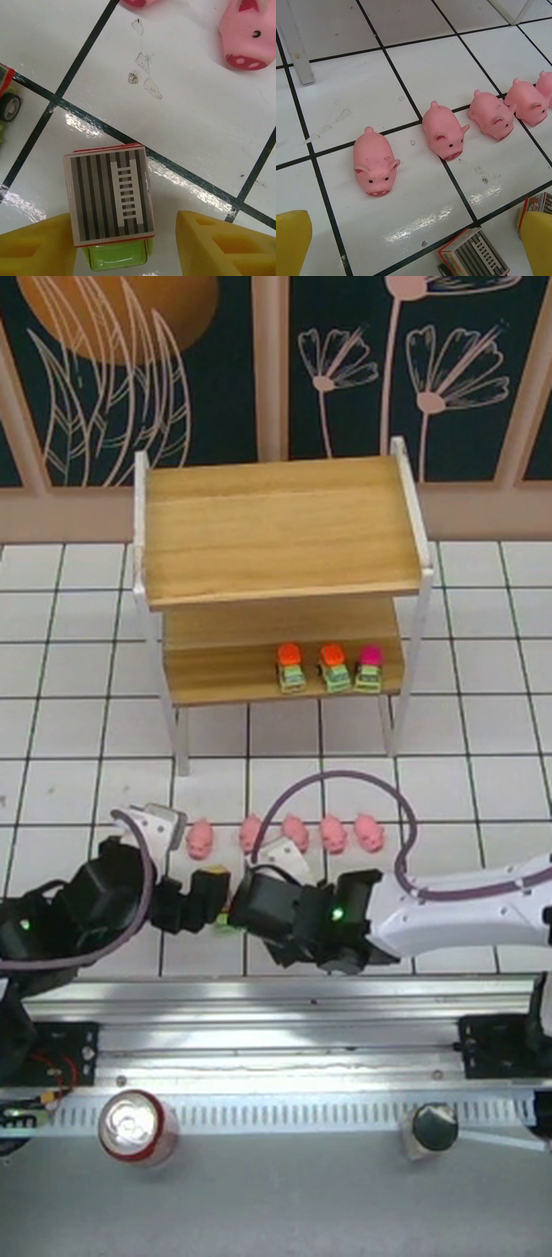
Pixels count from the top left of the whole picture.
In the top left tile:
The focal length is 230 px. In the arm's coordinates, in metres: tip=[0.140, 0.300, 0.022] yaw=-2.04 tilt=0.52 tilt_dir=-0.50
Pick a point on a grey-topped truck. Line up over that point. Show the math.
Grey-topped truck: pixel (109, 196)
Where the gripper would land: (126, 224)
Gap right in the picture ≈ -0.006 m
Gap up in the picture ≈ 0.016 m
Picture right, in the arm's axes = (cos(yaw), sin(yaw)) = (cos(-2.04), sin(-2.04)) = (-0.452, -0.892)
Picture up, in the arm's axes = (-sin(yaw), cos(yaw)) = (0.892, -0.452)
Move = gap right * picture right + gap up * picture up = -0.006 * (-0.452, -0.892) + 0.016 * (0.892, -0.452) = (0.017, -0.002) m
New position = tip + move = (0.140, 0.300) + (0.017, -0.002) = (0.157, 0.298) m
Distance to move = sqrt(0.017^2 + (-0.002)^2) = 0.017 m
Lined up before the move (within 0.02 m)? 0.017 < 0.02, so yes
